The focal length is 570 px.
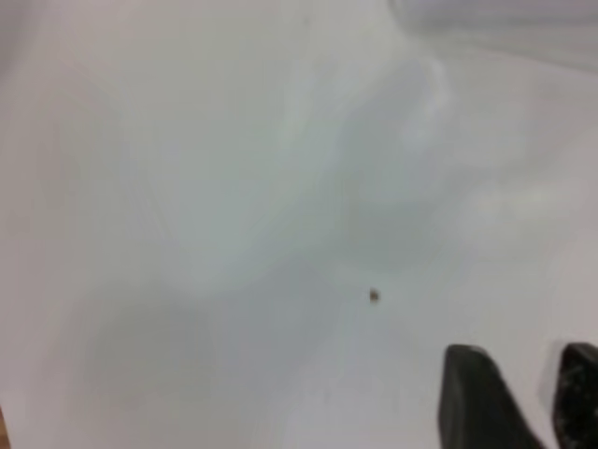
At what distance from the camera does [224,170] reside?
0.738 feet

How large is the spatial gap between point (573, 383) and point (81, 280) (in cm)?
21.4

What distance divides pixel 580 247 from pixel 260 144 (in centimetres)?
11.6

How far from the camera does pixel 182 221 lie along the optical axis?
23.4cm

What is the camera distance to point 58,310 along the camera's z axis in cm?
27.2

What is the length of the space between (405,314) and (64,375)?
16.9 centimetres

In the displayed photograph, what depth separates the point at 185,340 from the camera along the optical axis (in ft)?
0.742

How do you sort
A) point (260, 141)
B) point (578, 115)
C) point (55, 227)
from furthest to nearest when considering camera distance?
point (55, 227) > point (260, 141) > point (578, 115)

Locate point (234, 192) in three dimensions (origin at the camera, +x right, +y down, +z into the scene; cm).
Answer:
(-2.3, -1.4, 22.1)

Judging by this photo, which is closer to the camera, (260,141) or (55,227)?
(260,141)

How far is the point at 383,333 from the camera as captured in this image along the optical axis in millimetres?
180

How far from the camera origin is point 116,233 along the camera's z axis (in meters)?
0.256

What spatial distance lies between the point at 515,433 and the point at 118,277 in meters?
0.198

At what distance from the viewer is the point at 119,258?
0.253 m

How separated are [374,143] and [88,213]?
0.483 feet

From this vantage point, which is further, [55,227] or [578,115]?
[55,227]

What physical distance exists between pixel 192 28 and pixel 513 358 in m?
0.184

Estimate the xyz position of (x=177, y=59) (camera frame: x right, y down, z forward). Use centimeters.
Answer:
(-5.0, -7.4, 24.9)

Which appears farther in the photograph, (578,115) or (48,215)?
(48,215)

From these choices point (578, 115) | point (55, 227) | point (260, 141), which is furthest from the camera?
point (55, 227)

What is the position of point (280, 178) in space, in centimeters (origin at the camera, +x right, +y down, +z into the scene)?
(-0.5, -1.9, 21.1)

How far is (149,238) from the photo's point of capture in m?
0.244

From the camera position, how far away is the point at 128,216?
253 millimetres
